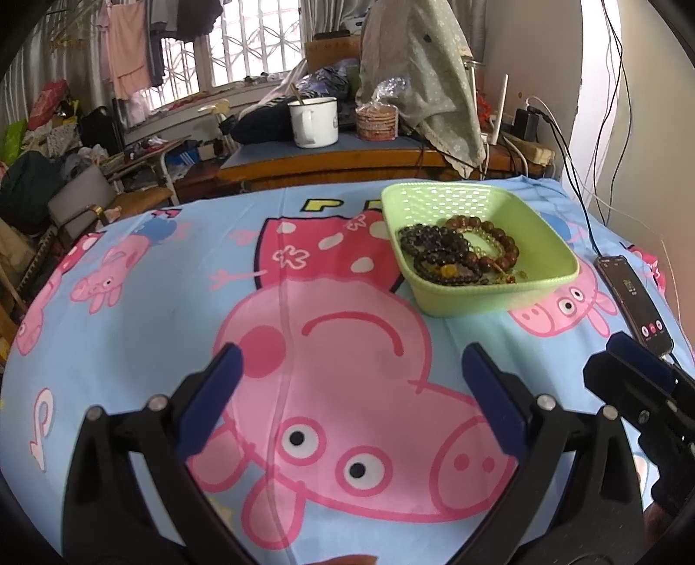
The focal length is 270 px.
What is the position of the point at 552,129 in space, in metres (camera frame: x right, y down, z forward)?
(0.387, -0.281, 0.351)

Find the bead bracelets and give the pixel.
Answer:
[461, 254]

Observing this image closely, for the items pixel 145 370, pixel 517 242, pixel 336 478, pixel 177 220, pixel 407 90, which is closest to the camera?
pixel 336 478

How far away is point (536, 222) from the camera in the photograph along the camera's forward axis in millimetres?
237

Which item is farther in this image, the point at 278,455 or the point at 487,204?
the point at 487,204

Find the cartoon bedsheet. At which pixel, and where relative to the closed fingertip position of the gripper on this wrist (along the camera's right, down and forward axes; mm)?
(152, 304), offset (-217, -2, 101)

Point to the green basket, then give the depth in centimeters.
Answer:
(500, 300), 18.5 centimeters

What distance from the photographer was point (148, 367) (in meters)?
0.177

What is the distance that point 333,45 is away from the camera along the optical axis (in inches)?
38.89

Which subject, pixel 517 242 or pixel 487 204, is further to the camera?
pixel 487 204

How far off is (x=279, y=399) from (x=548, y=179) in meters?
0.593

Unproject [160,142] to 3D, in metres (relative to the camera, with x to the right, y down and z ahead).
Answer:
(-1.191, -0.819, 1.195)

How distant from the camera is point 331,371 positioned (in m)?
0.182

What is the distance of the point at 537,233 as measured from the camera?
0.767 feet

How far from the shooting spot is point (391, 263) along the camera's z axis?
26.4 centimetres

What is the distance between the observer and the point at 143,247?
0.314 m

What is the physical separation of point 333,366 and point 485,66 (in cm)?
86.1

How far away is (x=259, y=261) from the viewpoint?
10.86 inches

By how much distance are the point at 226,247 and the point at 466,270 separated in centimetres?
26.9

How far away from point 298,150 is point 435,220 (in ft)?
0.958
